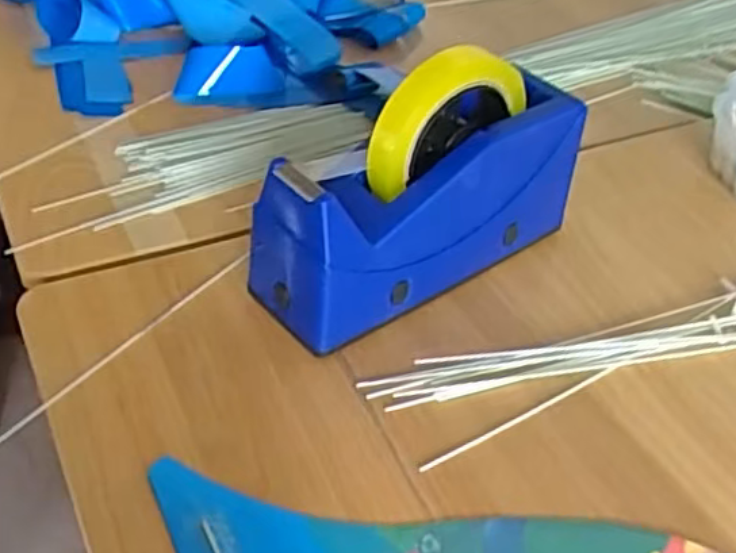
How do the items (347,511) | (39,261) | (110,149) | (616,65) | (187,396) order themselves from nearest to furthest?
(347,511)
(187,396)
(39,261)
(110,149)
(616,65)

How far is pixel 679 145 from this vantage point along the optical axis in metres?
0.66

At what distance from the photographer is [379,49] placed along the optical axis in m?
0.74

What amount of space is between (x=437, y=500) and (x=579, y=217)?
256mm

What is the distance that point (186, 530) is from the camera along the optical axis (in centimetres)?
36.7

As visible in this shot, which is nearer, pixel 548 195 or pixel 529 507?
pixel 529 507

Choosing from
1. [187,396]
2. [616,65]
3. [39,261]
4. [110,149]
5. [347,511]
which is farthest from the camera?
[616,65]

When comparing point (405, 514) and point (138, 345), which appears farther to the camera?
point (138, 345)

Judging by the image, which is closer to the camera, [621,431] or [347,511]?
[347,511]

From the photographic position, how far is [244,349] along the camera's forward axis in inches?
17.99

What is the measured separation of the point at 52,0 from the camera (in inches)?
28.86

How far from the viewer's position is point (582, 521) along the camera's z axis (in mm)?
392

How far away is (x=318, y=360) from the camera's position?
1.472 feet

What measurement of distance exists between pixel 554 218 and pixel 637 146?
0.17 m

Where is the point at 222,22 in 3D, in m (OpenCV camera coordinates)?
(-0.127, -0.222, 0.735)

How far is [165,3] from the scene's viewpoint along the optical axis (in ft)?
2.41

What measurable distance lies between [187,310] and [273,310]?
0.170 ft

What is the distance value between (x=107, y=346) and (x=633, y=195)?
0.38 m

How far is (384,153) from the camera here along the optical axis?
0.44m

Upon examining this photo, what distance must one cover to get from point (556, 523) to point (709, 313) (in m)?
0.18

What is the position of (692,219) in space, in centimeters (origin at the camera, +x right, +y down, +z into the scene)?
(22.9, -4.0, 59.6)

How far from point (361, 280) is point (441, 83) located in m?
0.11

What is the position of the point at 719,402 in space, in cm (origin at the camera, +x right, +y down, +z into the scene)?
(19.1, 6.9, 45.9)
